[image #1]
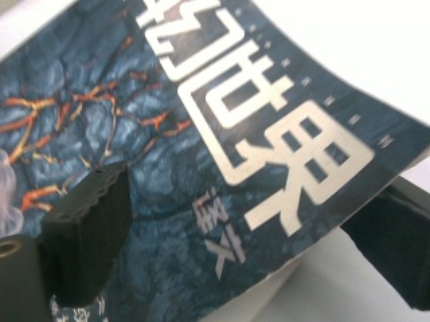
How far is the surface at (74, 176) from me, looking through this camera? Roughly 0.150 m from the viewpoint.
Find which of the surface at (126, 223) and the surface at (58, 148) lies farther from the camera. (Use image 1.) The surface at (58, 148) sits farther back.
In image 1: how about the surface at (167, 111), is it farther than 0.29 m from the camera No
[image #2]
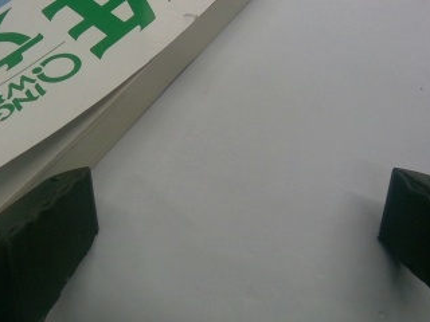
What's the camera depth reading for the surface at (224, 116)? Estimated at 0.120 m.
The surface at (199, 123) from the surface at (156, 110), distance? Somewhere around 0.019 m.
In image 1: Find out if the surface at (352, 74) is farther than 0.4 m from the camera No
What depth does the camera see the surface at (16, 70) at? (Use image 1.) Maybe 0.203 m.
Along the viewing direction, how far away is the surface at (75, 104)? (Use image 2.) It's about 0.100 m away.
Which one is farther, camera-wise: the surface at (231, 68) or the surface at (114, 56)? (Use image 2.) Probably the surface at (231, 68).
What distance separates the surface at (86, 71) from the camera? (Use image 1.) I'd say 0.186 m.
